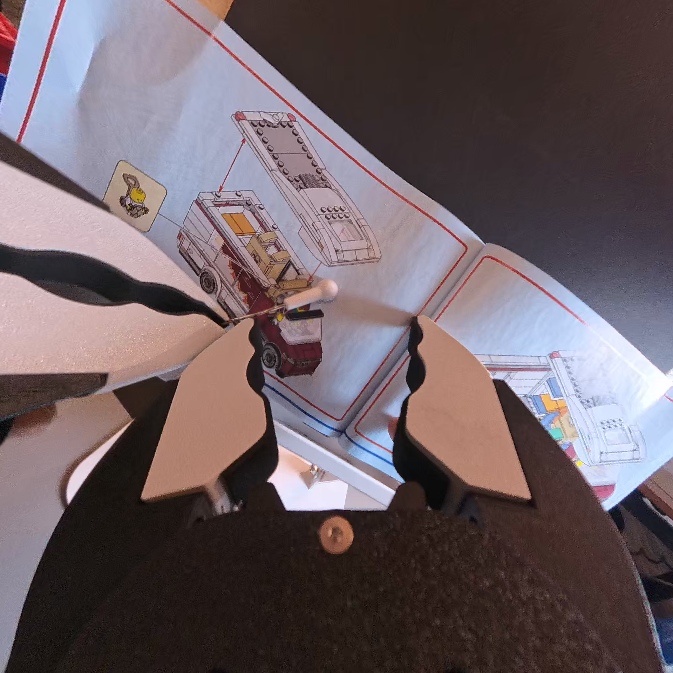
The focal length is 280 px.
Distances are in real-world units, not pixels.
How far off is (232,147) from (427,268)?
0.335ft

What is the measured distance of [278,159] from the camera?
0.416 feet

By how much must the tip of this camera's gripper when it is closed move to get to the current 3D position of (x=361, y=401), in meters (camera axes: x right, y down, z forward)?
(0.013, 0.042, 0.002)

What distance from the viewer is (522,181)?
0.424 feet

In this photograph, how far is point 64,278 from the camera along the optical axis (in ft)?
0.29

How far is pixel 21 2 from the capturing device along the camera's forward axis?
218.3cm

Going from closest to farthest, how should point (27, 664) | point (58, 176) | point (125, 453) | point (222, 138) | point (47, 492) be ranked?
1. point (27, 664)
2. point (125, 453)
3. point (58, 176)
4. point (222, 138)
5. point (47, 492)

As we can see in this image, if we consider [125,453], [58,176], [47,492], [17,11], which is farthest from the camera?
[17,11]

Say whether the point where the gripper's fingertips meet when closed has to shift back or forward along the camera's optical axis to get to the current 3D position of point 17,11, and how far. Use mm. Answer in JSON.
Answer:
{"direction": "forward", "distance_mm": 1988}

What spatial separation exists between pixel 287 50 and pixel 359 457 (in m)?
0.19

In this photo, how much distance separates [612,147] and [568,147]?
1.8cm

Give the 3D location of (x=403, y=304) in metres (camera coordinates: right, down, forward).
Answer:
(0.033, -0.016, 0.138)

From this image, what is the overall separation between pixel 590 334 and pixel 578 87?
0.354 feet

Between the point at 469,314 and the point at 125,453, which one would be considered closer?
the point at 125,453

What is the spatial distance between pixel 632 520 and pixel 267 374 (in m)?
2.15

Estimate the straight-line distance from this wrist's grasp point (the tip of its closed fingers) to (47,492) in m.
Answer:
0.24

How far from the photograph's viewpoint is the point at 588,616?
0.143ft

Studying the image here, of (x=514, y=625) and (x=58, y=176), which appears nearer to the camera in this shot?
(x=514, y=625)

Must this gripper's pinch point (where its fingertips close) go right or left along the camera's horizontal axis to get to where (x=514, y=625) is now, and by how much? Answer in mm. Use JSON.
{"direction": "right", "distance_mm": 26}

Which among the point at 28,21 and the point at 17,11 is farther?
the point at 17,11

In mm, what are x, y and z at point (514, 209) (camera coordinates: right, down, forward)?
(82, -59, 131)

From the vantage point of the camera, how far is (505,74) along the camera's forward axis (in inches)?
4.89

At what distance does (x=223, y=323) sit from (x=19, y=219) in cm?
6.7

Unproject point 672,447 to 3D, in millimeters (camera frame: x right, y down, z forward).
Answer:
(173, 57, 146)

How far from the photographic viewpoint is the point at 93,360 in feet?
0.26

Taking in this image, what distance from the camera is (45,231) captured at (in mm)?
79

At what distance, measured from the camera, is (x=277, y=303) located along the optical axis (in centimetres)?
14.1
